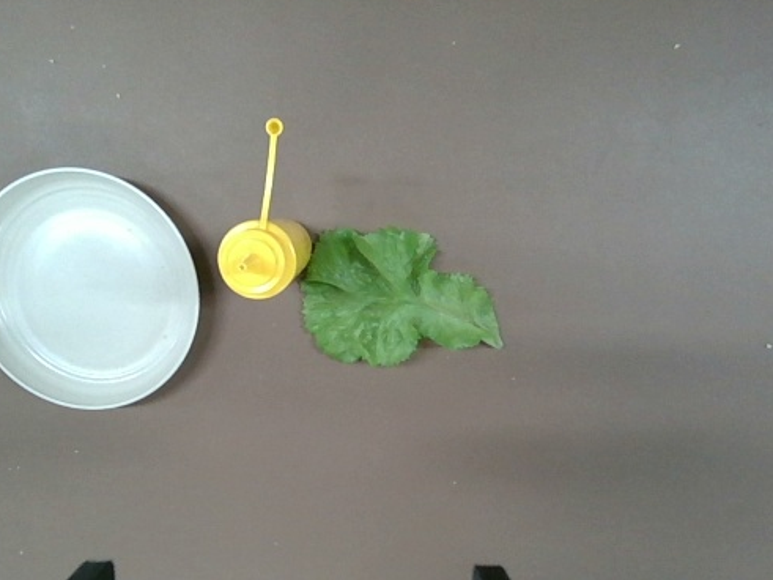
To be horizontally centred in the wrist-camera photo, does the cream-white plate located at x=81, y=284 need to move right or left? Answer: Right.
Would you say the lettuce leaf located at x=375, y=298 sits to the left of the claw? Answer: No.
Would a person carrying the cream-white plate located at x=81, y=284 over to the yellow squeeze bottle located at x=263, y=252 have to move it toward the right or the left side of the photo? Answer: Right.
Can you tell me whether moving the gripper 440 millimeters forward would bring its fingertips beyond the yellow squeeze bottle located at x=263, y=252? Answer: Yes.
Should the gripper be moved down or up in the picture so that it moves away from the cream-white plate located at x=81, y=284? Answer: Down.
